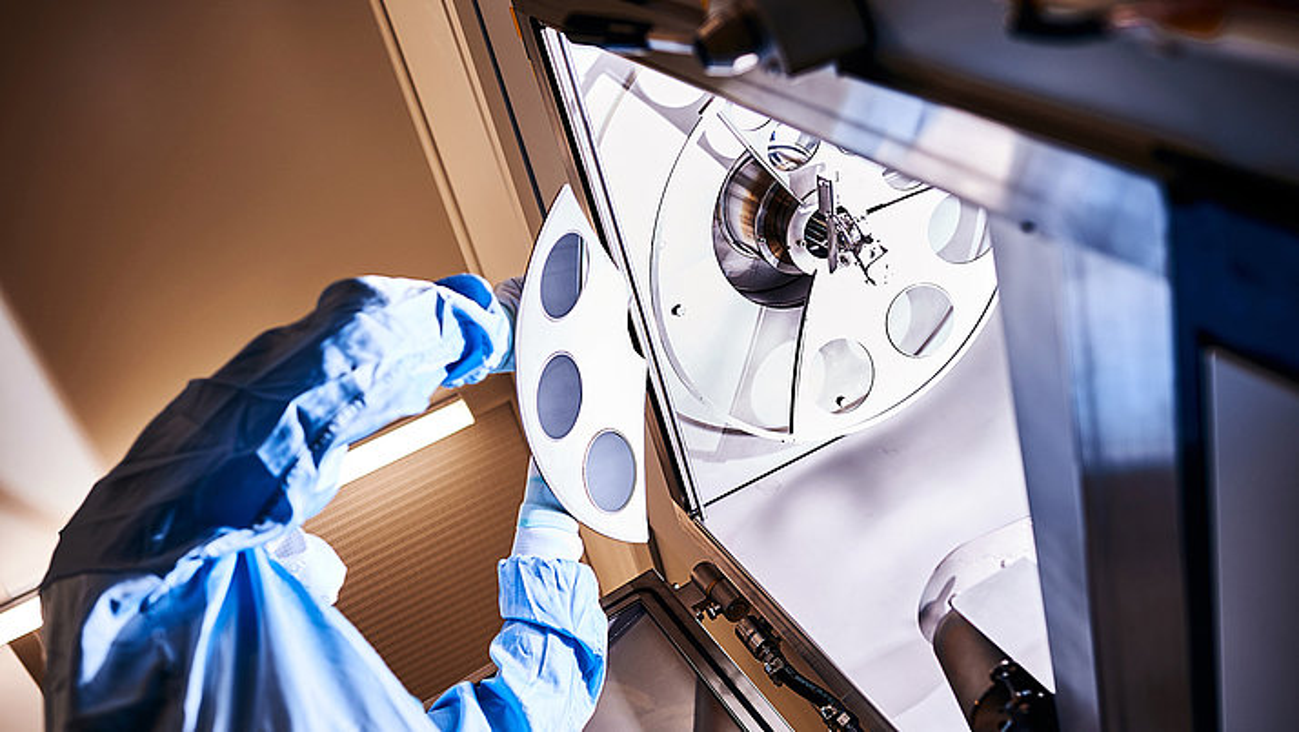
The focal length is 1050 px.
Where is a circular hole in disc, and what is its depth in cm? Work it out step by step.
Pixel: (563, 275)
Edge pixels: (553, 317), (573, 232)
Apparent size = √((573 − 553)² + (317 − 232)²) = 87 px
Real size ≈ 10.5 cm
Depth = focal length × real size / apparent size = 1050 × 10.5 / 87 = 126.7 cm
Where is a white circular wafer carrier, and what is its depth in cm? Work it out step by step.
Pixel: (581, 376)
Edge pixels: (555, 197), (610, 536)
Apparent size = √((610 − 555)² + (536 − 197)²) = 343 px
Real size ≈ 40.9 cm
Depth = focal length × real size / apparent size = 1050 × 40.9 / 343 = 125.2 cm
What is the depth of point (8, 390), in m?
1.791
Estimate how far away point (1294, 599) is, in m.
0.639
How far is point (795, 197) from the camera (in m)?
1.481
